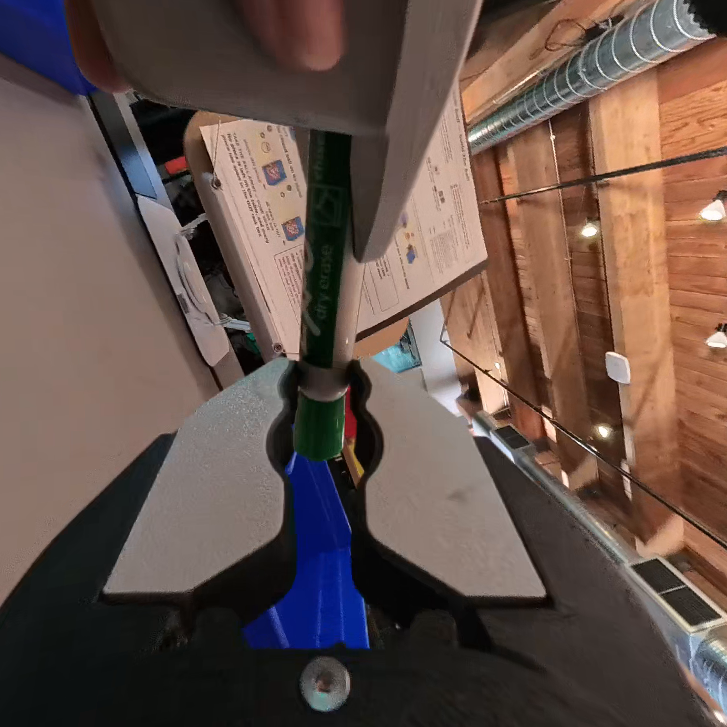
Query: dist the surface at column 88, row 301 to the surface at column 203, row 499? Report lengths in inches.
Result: roughly 12.2 inches
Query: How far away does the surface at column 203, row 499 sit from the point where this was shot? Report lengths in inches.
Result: Around 2.9 inches.
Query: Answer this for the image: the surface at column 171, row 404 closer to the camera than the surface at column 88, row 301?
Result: no
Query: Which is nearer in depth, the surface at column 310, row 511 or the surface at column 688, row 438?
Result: The closer one is the surface at column 310, row 511.
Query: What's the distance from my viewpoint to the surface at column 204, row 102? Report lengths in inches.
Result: Its depth is about 2.7 inches.
